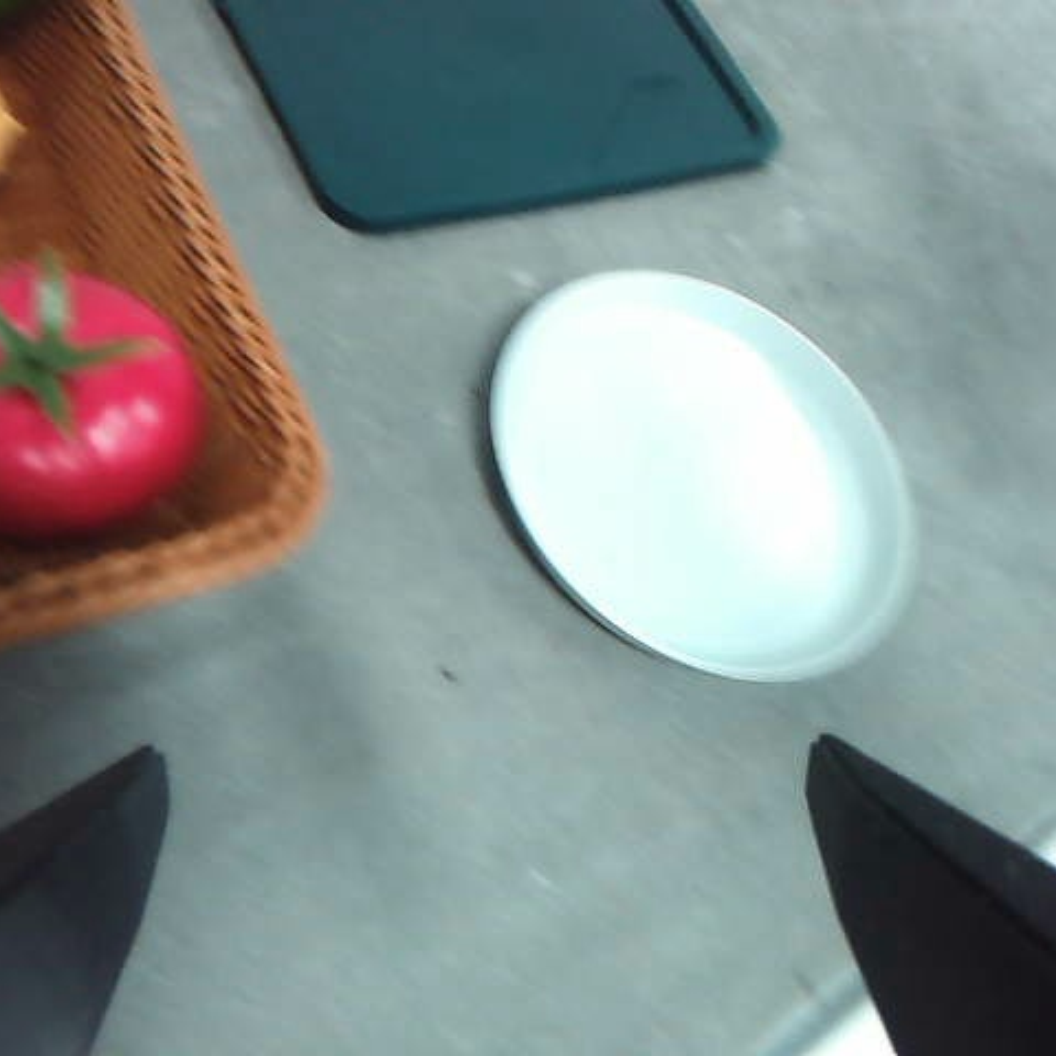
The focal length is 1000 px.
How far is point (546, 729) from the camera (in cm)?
35.3
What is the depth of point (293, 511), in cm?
28.9
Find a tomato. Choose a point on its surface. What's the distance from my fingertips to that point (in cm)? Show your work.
Where the fingertips would meet: pixel (499, 769), depth: about 12.3 cm
Tomato: pixel (47, 408), depth: about 26.2 cm
Forward = object depth - fingertip depth = 26.2 - 12.3 = 13.9 cm
Right of the fingertips: about -11.7 cm
Down from the fingertips: about -6.1 cm
Straight-line distance = sqrt(forward^2 + right^2 + down^2) = sqrt(13.9^2 + (-11.7)^2 + (-6.1)^2) = 19.2 cm
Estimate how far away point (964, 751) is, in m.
0.408
